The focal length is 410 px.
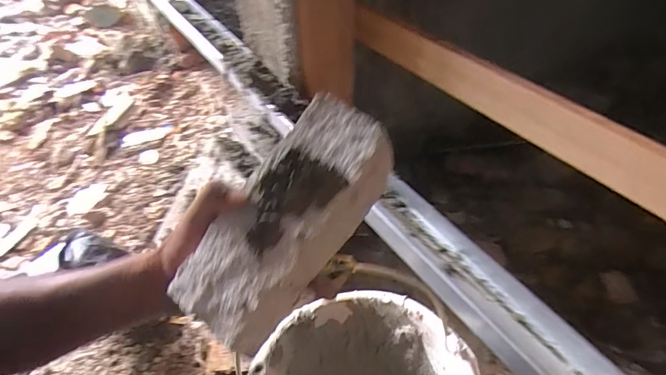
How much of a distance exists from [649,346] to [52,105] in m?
1.569

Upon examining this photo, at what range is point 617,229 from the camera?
0.938 meters

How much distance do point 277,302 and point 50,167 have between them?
43.42 inches

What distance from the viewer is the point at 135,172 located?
3.609 feet

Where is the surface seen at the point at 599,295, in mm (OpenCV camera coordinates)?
(526, 214, 861)

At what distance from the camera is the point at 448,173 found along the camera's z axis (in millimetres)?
1066

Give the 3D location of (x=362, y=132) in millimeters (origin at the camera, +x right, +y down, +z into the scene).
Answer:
(22, -43, 326)

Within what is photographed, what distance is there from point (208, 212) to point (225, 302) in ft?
0.236

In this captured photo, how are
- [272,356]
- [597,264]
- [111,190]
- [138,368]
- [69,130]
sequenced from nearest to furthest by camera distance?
[272,356] → [138,368] → [597,264] → [111,190] → [69,130]

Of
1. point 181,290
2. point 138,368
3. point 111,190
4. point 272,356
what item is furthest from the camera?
point 111,190

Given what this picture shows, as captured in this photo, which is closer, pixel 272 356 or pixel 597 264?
pixel 272 356

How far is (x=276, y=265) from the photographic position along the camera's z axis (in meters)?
0.292

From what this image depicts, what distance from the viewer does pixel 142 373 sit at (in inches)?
29.84

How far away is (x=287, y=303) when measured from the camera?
308 millimetres

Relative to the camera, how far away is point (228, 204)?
31.2 centimetres

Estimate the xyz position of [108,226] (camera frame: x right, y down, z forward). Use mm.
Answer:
(-563, 97, 996)

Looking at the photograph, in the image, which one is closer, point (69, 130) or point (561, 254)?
point (561, 254)

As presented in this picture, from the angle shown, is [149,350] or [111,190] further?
[111,190]

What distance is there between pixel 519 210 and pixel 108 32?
1371mm

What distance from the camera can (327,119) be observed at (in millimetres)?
336

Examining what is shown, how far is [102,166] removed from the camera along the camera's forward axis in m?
1.116

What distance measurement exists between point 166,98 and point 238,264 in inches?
45.55

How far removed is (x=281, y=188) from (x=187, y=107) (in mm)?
1078
